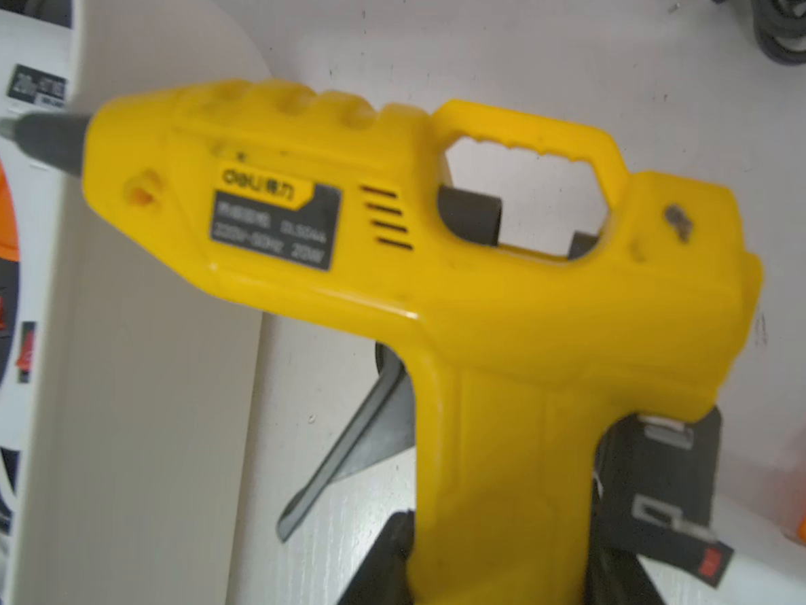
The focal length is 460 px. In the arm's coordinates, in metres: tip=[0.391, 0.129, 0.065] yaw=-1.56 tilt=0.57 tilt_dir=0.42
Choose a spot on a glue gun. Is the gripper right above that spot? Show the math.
Glue gun: pixel (276, 190)
Spot straight below the gripper: (468, 520)
Gap right in the picture ≈ -0.023 m
Gap up in the picture ≈ 0.059 m
Picture right, in the arm's axes = (cos(yaw), sin(yaw)) = (cos(-1.56), sin(-1.56)) = (0.011, -1.000)
Picture up, in the arm's axes = (-sin(yaw), cos(yaw)) = (1.000, 0.011)
Move = gap right × picture right + gap up × picture up = -0.023 × (0.011, -1.000) + 0.059 × (1.000, 0.011) = (0.059, 0.024) m
Goal = tip + move = (0.391, 0.129) + (0.059, 0.024) = (0.450, 0.153) m
Length of the move = √(0.059² + 0.024²) = 0.064 m
Lined up (within 0.02 m)? 0.064 ≥ 0.02, so no
